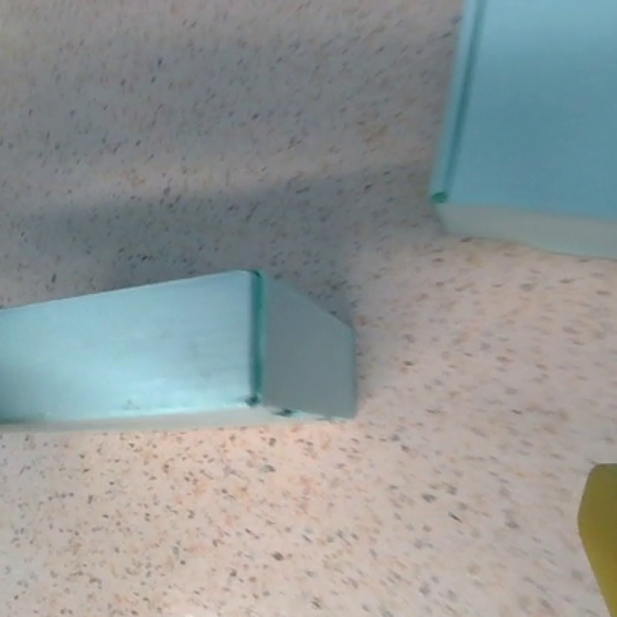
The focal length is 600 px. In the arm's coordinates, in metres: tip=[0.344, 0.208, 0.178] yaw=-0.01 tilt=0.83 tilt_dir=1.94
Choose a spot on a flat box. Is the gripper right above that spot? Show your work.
Flat box: at (614, 92)
Where the gripper would land: (435, 468)
Gap right in the image ≈ 0.080 m
Gap up in the image ≈ 0.128 m
Image right, in the arm's axes = (cos(yaw), sin(yaw)) = (cos(-0.01), sin(-0.01)) = (1.000, -0.010)
Image up, in the arm's axes = (-sin(yaw), cos(yaw)) = (0.010, 1.000)
Move = gap right · image right + gap up · image up = 0.080 · (1.000, -0.010) + 0.128 · (0.010, 1.000) = (0.081, 0.127) m
New position = tip + move = (0.344, 0.208) + (0.081, 0.127) = (0.425, 0.335) m
Length of the move = √(0.081² + 0.127²) = 0.151 m
Lined up (within 0.02 m)? 0.151 ≥ 0.02, so no
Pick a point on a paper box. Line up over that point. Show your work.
Paper box: at (127, 357)
Where the gripper would land: (435, 468)
Gap right in the image ≈ -0.077 m
Gap up in the image ≈ 0.036 m
Image right, in the arm's axes = (cos(yaw), sin(yaw)) = (cos(-0.01), sin(-0.01)) = (1.000, -0.010)
Image up, in the arm's axes = (-sin(yaw), cos(yaw)) = (0.010, 1.000)
Move = gap right · image right + gap up · image up = -0.077 · (1.000, -0.010) + 0.036 · (0.010, 1.000) = (-0.077, 0.037) m
New position = tip + move = (0.344, 0.208) + (-0.077, 0.037) = (0.267, 0.245) m
Length of the move = √((-0.077)² + 0.037²) = 0.085 m
Lined up before moving (within 0.02 m)? 0.085 ≥ 0.02, so no
